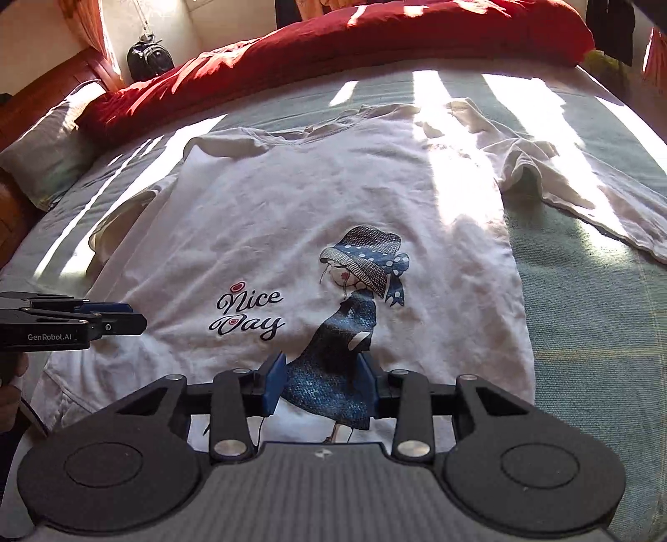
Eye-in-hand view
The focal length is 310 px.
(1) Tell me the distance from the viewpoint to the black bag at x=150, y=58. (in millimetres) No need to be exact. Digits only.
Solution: 1286
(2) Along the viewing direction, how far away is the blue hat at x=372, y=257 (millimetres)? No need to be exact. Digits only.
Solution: 230
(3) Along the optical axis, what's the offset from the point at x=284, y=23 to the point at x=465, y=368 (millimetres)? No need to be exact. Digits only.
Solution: -1147
